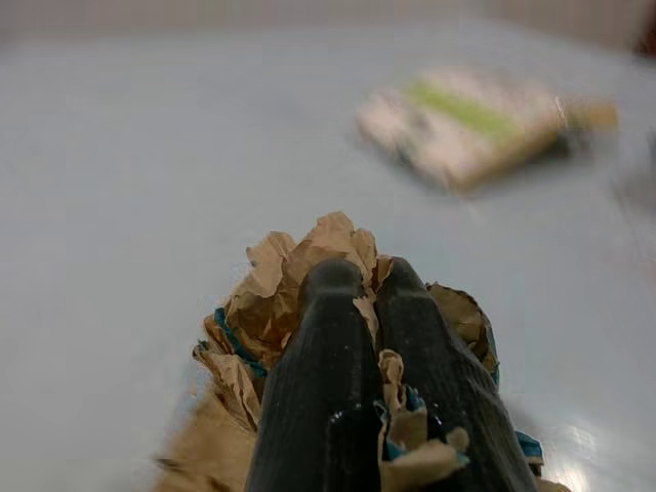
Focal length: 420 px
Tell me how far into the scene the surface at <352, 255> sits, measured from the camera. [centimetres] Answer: 10.7 cm
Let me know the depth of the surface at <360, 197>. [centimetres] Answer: 23.1 cm
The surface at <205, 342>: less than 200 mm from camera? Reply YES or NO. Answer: YES
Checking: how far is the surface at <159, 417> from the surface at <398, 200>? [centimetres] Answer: 16.1 cm
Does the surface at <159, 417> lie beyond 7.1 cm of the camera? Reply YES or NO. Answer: YES
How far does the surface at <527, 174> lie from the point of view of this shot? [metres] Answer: 0.259 m
